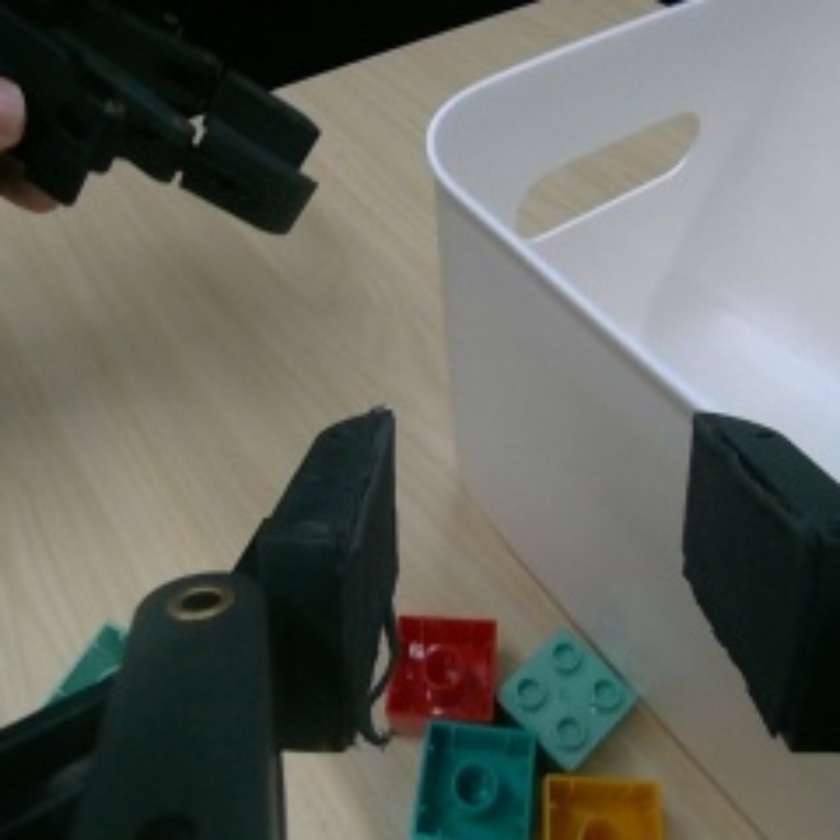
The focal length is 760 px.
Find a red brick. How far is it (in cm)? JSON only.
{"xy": [439, 670], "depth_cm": 23.4}
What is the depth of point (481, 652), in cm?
23.9
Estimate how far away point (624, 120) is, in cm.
24.1
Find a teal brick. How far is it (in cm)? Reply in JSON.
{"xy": [568, 694], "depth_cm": 22.8}
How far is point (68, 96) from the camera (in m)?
0.212
